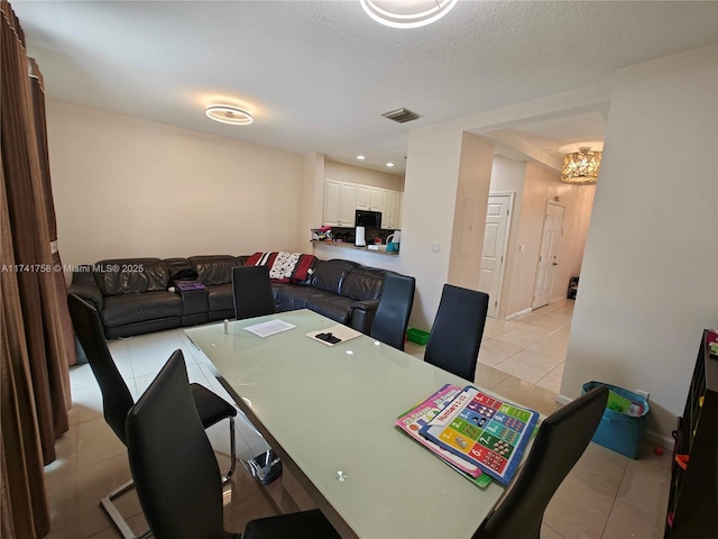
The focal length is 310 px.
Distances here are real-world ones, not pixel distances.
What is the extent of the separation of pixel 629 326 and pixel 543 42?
206 centimetres

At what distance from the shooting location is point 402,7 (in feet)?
5.19

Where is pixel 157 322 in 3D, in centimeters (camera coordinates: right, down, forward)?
(-242, 64, 369)

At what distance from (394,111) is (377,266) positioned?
2050 millimetres

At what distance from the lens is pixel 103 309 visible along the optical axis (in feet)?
10.9

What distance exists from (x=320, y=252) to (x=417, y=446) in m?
4.69

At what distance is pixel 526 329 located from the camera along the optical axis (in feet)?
15.1

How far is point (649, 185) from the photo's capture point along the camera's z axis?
2.15m

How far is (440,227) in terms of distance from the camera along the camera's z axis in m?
3.63

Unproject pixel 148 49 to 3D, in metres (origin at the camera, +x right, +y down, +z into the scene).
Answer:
(-1.58, -1.65, 2.31)

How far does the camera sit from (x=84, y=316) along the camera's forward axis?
4.15ft

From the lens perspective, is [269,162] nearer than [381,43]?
No

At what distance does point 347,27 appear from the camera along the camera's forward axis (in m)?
1.91

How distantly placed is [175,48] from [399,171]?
5.11 m

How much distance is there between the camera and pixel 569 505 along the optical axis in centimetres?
169

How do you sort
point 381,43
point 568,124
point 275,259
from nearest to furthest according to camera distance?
point 381,43, point 568,124, point 275,259

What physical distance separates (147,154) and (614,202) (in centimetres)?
524

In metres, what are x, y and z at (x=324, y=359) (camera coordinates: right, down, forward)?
(-0.19, 0.51, 1.73)

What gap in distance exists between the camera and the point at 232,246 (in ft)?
17.0

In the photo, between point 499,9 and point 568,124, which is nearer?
point 499,9

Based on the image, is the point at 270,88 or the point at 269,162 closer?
the point at 270,88

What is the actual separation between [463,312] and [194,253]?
4.32m

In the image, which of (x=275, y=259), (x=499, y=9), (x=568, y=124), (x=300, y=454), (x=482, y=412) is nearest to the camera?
(x=300, y=454)
